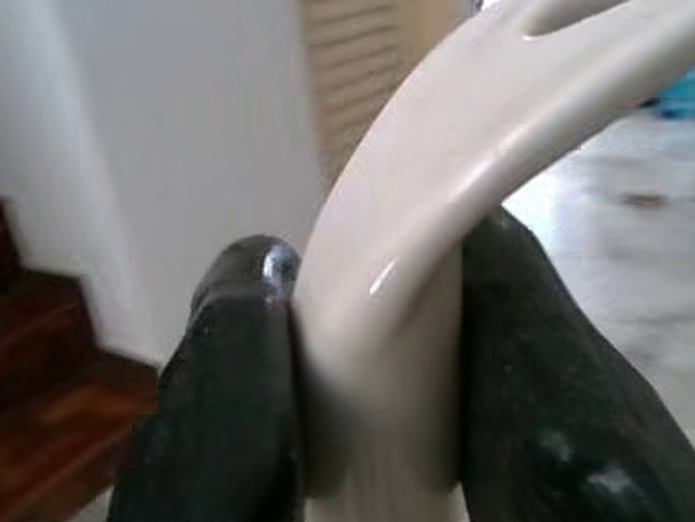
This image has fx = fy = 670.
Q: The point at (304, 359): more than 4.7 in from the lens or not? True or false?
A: False.
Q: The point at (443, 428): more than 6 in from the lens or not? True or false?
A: False.
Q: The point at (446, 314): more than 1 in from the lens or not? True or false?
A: True.
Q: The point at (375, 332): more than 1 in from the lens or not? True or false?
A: True.
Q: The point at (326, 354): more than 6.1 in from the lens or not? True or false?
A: False.
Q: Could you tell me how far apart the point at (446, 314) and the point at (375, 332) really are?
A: Roughly 0.008 m in a straight line.
